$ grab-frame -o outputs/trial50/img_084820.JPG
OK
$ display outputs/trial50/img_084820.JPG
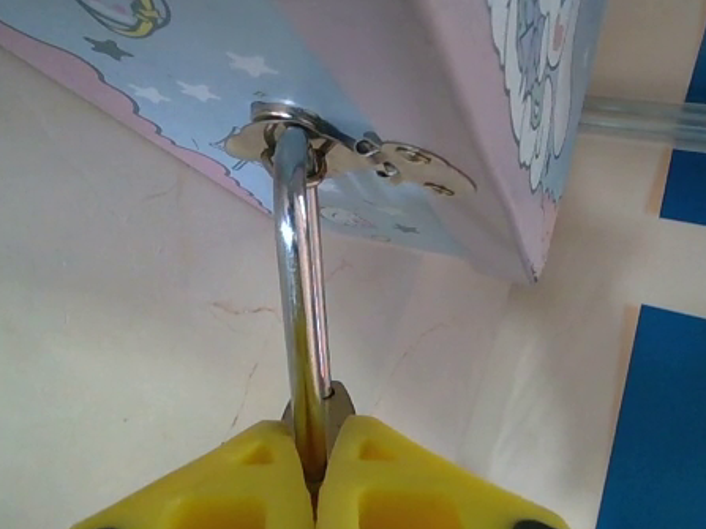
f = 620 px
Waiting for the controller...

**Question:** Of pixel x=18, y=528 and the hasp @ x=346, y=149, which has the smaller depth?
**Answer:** hasp @ x=346, y=149

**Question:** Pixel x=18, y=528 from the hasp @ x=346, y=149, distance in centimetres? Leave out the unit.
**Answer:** 10

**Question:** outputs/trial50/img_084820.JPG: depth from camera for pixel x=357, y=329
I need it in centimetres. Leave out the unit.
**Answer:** 27

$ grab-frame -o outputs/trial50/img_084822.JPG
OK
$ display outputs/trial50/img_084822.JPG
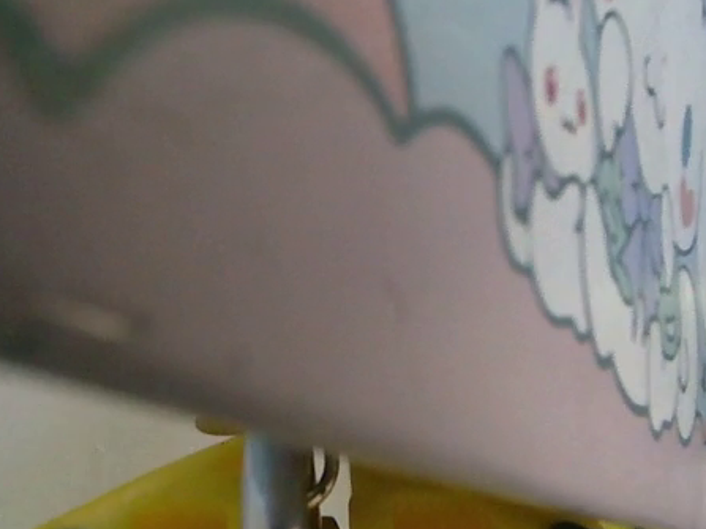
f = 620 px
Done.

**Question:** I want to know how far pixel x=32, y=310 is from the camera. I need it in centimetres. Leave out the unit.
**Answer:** 3

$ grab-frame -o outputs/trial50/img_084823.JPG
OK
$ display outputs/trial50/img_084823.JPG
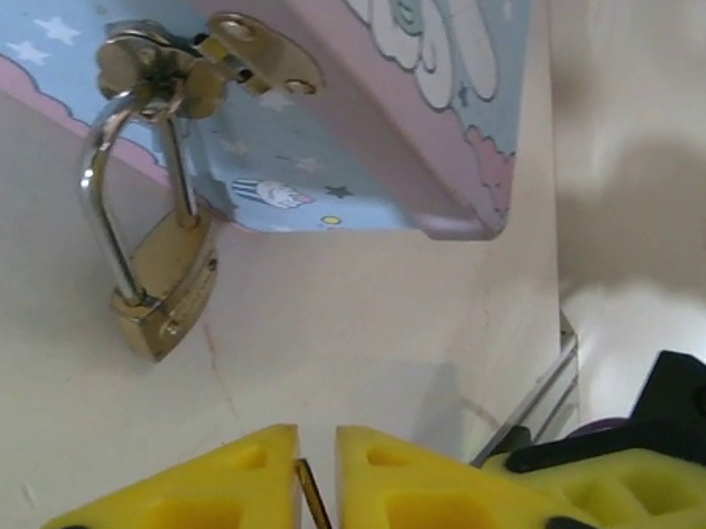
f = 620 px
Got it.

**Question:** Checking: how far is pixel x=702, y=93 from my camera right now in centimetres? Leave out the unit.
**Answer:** 54

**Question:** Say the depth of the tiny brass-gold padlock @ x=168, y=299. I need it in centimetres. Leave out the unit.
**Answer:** 13

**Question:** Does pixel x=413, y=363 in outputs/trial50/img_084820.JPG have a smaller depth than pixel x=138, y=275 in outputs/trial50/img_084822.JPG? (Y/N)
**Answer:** N

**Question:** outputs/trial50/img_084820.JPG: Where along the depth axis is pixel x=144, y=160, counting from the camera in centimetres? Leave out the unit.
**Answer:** 13

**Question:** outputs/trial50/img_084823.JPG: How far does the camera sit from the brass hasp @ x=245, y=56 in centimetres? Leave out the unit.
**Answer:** 9

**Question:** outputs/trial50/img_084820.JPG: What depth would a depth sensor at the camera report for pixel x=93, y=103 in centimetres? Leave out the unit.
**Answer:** 11

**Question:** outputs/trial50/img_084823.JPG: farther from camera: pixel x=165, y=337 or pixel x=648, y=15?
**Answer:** pixel x=648, y=15

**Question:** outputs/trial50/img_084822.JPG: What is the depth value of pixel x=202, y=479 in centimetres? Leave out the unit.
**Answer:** 7

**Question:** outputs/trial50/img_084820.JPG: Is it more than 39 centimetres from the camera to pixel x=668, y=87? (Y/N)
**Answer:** Y

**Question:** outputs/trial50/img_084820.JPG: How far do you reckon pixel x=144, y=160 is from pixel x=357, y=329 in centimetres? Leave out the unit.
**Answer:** 16

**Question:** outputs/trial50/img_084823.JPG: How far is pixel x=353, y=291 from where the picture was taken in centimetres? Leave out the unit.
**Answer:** 24

